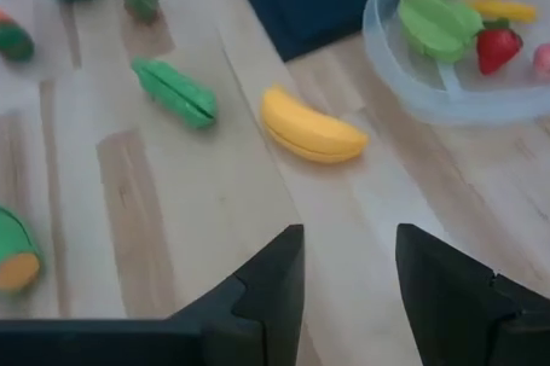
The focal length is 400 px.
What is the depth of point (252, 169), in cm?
31.2
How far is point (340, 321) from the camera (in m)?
0.25
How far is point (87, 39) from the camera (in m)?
0.40
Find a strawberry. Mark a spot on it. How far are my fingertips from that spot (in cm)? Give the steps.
Where the fingertips would meet: pixel (353, 238), depth ≈ 10.9 cm
Strawberry: pixel (498, 50), depth ≈ 30.6 cm
Forward = object depth - fingertip depth = 30.6 - 10.9 = 19.7 cm
Right of the fingertips ≈ 13.3 cm
Down from the fingertips ≈ -11.4 cm
Total distance = √(forward² + right² + down²) = √(19.7² + 13.3² + (-11.4)²) = 26.4 cm
